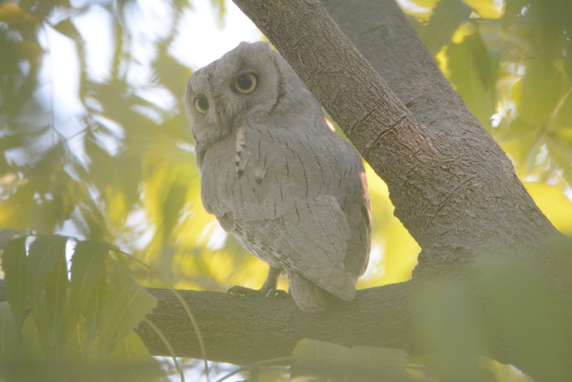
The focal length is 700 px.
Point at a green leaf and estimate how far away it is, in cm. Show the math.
Pixel: (48, 290)
Endpoints: (45, 235), (52, 356)
Apparent span = √((52 - 45)² + (356 - 235)²) = 121 px
Physical span ≈ 6.3 cm
Distance from the camera = focal length × physical span / apparent span = 700 × 6.3 / 121 = 36.4 cm
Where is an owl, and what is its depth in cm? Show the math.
Pixel: (280, 174)
Endpoints: (221, 57), (347, 300)
Apparent span = √((347 - 221)² + (300 - 57)²) = 274 px
Physical span ≈ 20.0 cm
Distance from the camera = focal length × physical span / apparent span = 700 × 20.0 / 274 = 51.1 cm
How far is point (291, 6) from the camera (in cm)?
43.8
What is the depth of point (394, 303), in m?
0.439
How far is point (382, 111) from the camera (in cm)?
42.7
